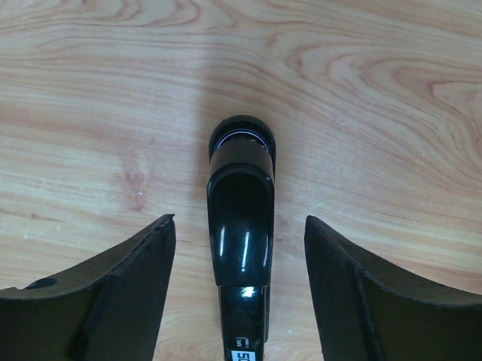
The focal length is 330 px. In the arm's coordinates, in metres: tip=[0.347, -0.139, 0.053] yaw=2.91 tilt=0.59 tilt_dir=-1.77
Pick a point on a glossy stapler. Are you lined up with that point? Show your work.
Glossy stapler: at (240, 188)
Spot straight below the gripper: (238, 221)
Error right in the picture ≈ 0.001 m
Error up in the picture ≈ 0.022 m
Picture right, in the arm's axes = (cos(yaw), sin(yaw)) = (cos(2.91), sin(2.91)) = (-0.973, 0.230)
Picture up, in the arm's axes = (-sin(yaw), cos(yaw)) = (-0.230, -0.973)
Move = error right · picture right + error up · picture up = 0.001 · (-0.973, 0.230) + 0.022 · (-0.230, -0.973) = (-0.006, -0.021) m
Goal = tip + move = (0.347, -0.139) + (-0.006, -0.021) = (0.341, -0.160) m
Length of the move = √((-0.006)² + (-0.021)²) = 0.022 m
Lined up (within 0.02 m)? 0.022 ≥ 0.02, so no
